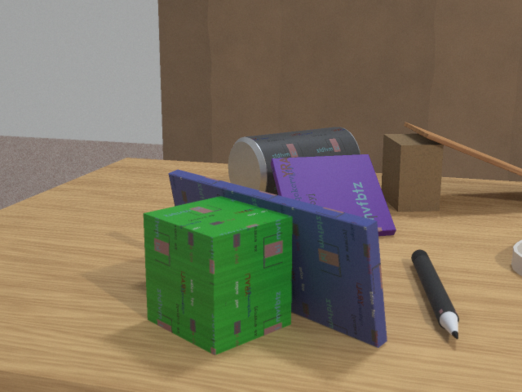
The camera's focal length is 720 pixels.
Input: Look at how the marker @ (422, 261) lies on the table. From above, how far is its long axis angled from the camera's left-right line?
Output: About 87°
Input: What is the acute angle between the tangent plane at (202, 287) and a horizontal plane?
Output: About 90°
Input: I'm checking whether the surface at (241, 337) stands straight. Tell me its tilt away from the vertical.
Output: About 0°
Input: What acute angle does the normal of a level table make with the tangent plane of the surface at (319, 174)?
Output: About 53°
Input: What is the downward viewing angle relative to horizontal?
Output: About 14°
